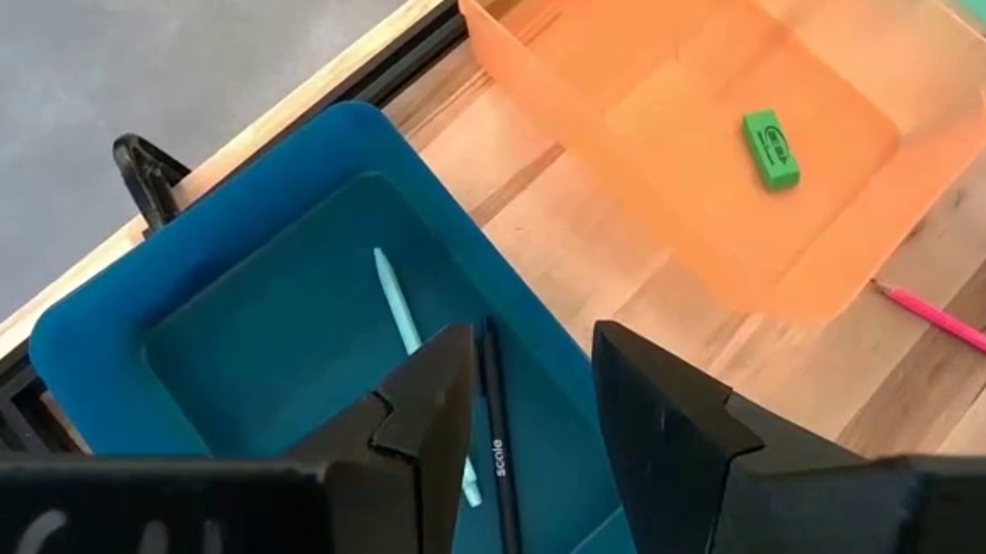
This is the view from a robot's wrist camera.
1. After a left-right flip of the image, is the green eraser at [765, 136] to the left or right of the black pen at [493, 390]?
Left.
2. If the green eraser at [765, 136] were shoved straight toward the black pen at [493, 390], which way would it slide in the camera's view, left or right?
Left.
